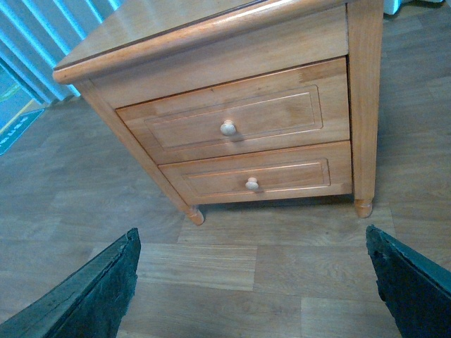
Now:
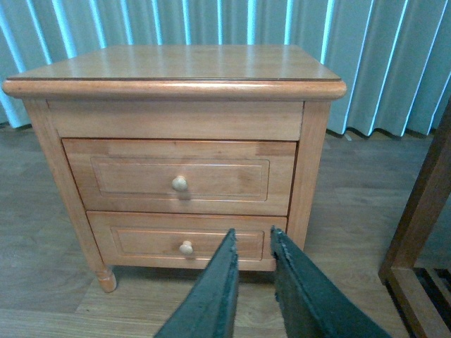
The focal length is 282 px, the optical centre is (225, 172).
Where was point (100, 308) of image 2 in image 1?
[195, 238]
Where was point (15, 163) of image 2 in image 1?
[106, 124]
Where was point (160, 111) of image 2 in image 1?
[187, 62]
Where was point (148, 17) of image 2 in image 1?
out of view
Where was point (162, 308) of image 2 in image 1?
[245, 234]
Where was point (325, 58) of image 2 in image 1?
out of view
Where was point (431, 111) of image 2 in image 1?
out of view
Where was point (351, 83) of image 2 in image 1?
out of view
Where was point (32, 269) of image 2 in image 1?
[139, 211]
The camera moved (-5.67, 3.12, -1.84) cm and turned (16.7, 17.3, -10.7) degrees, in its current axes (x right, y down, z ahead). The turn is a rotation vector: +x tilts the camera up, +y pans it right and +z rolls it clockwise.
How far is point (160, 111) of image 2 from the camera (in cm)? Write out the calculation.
Match in image 1: (187, 62)
Lens distortion: small
With the camera's turn undone = (187, 62) rotated by (-16.7, -17.3, 10.7) degrees = (115, 131)
Shift in x = 115 - 160 = -45 px
Pixels from centre = 115 - 225 = -110 px
Depth = (focal length * move right - pixels from centre * move ahead) / shift = (282 * (-5.67) - (-110) * (-1.84)) / (-45) = (-1598.94 - 202.4) / (-45) = -1801.34 / (-45) = 40.0 cm
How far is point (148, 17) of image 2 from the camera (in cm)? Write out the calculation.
Match in image 1: out of view, so can't triangulate
Depth ≈ 120.9 cm
